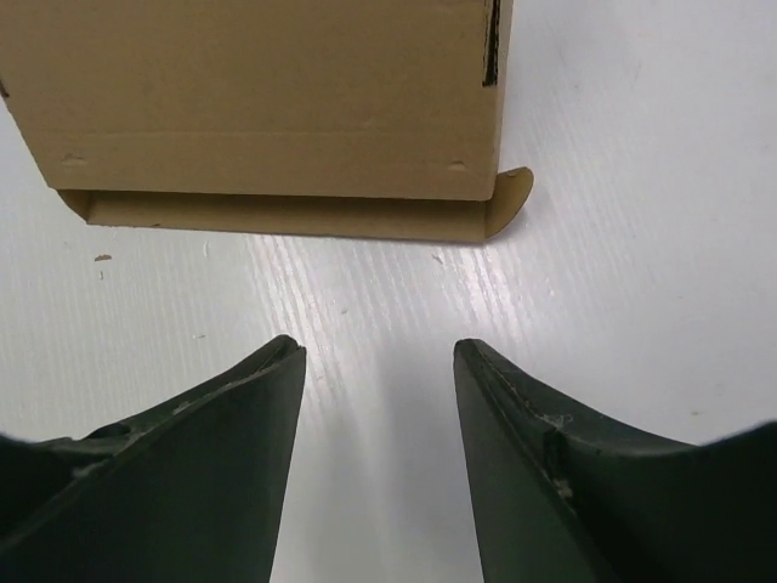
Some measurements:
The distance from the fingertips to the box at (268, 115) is 0.097 metres.
